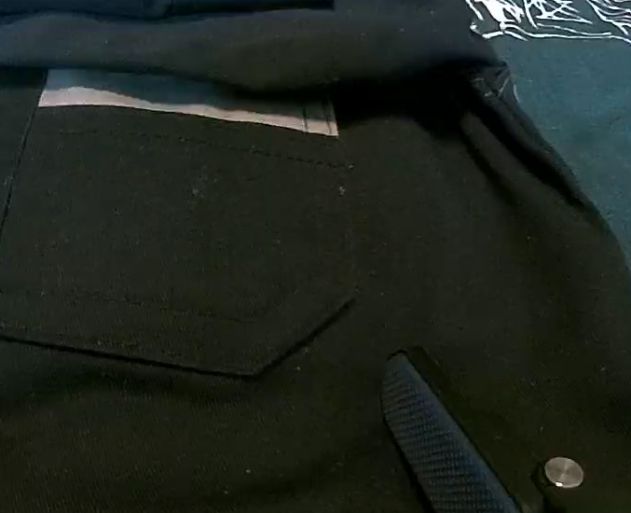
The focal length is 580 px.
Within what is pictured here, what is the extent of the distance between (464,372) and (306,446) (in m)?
0.03

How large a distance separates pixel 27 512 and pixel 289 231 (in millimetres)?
71

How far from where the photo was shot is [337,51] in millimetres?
136

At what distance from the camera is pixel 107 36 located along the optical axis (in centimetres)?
13.5

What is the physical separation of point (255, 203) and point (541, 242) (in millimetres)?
66

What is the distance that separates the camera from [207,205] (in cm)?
11.4

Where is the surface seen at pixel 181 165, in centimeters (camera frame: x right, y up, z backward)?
(-2.8, 1.9, -11.8)

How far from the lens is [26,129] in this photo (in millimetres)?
116

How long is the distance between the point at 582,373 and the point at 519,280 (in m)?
0.03

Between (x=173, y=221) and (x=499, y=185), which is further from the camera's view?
(x=499, y=185)

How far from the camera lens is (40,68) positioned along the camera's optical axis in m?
0.13

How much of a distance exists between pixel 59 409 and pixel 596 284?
0.370 ft

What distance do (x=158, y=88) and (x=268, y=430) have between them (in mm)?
83

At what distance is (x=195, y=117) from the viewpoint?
0.414ft

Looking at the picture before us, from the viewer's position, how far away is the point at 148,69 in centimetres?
13.0

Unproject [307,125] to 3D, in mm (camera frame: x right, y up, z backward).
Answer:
(-1, 30, -132)

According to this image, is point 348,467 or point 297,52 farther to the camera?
point 297,52

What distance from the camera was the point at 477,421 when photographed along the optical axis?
0.280ft

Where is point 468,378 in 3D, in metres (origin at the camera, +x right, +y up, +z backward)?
(0.030, -0.023, -0.108)

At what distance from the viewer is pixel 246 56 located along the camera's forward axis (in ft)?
0.44
